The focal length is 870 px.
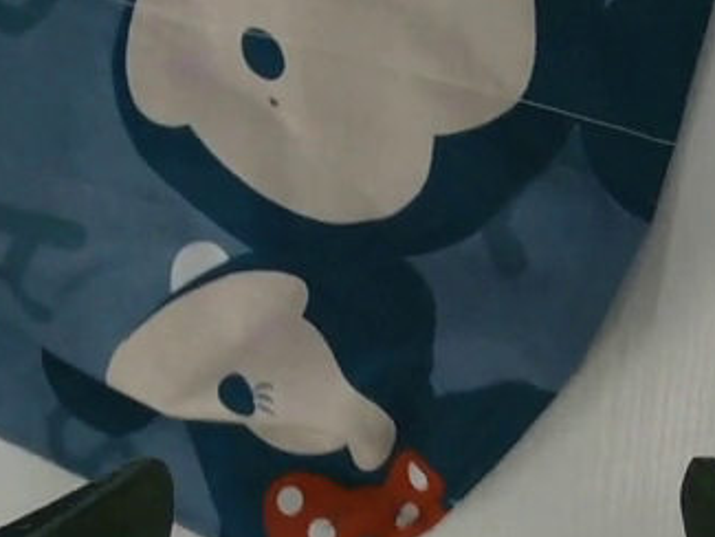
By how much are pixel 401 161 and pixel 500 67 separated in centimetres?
4.2

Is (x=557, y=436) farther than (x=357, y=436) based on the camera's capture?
No

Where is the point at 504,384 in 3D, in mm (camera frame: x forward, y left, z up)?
(263, -46, -36)

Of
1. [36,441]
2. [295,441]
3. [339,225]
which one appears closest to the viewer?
[339,225]

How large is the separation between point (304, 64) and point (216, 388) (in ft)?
0.392

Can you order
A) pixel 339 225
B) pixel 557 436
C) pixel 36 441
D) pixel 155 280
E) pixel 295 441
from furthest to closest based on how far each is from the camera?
pixel 36 441 > pixel 155 280 > pixel 295 441 > pixel 339 225 > pixel 557 436

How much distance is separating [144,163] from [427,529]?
163 millimetres

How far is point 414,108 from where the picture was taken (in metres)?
0.266

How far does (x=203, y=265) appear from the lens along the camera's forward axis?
31.4cm

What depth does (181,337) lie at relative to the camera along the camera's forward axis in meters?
0.325

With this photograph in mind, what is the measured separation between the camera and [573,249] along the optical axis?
246 millimetres

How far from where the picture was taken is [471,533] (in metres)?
0.277

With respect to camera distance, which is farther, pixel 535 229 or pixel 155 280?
pixel 155 280

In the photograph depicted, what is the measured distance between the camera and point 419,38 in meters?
0.263

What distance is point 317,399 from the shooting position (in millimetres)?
298

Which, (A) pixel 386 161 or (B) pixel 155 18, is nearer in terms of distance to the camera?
(A) pixel 386 161

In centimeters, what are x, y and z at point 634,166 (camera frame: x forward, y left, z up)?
(23.4, -7.6, 2.8)

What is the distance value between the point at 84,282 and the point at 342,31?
0.467 ft

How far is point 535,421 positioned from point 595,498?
3.0 cm

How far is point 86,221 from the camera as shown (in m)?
0.335

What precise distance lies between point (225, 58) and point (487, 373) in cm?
13.5

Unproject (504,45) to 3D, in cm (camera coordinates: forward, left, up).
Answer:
(24.8, -4.2, 6.3)

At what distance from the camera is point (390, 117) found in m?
0.271
